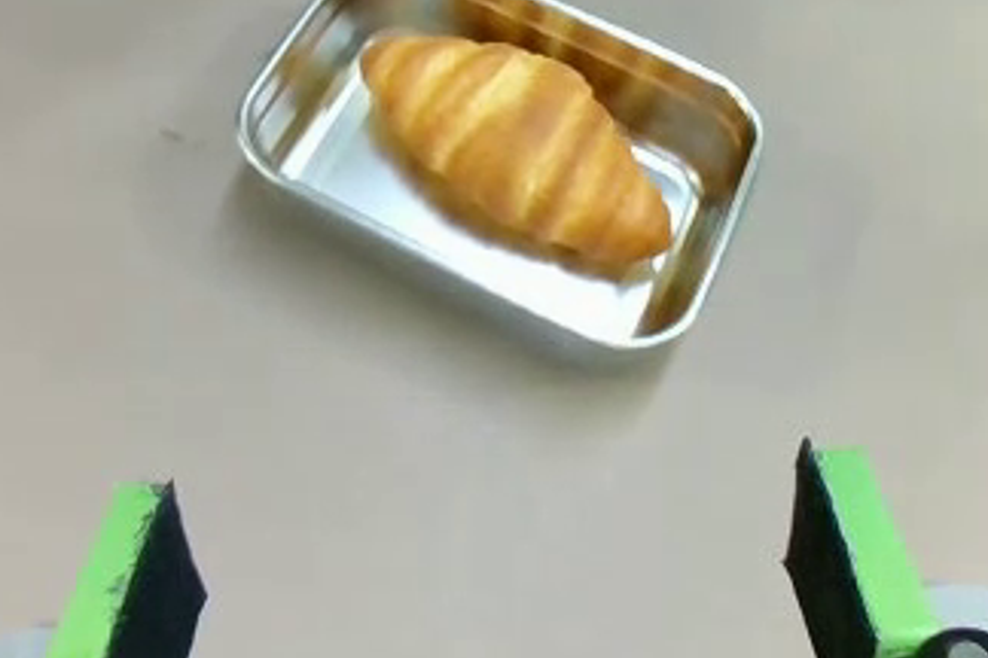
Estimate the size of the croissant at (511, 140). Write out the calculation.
Actual span ≈ 14.0 cm
Edges: (363, 74), (666, 209)
Apparent span = √((666 − 363)² + (209 − 74)²) = 332 px
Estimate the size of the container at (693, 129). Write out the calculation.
Actual span ≈ 19.9 cm
Edges: (287, 36), (720, 252)
Apparent span = √((720 − 287)² + (252 − 36)²) = 484 px
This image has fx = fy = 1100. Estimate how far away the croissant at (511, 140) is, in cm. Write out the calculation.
Depth = focal length × actual span / apparent span = 1100 × 14.0 / 332 = 46.4 cm
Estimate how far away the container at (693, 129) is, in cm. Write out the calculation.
Depth = focal length × actual span / apparent span = 1100 × 19.9 / 484 = 45.2 cm
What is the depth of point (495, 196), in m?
0.439
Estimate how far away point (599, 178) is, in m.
0.442
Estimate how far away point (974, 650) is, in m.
0.096
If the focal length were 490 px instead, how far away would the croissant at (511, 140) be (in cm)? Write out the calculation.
Depth = focal length × actual span / apparent span = 490 × 14.0 / 332 = 20.7 cm
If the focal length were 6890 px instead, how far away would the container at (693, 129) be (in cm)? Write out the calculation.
Depth = focal length × actual span / apparent span = 6890 × 19.9 / 484 = 283.3 cm
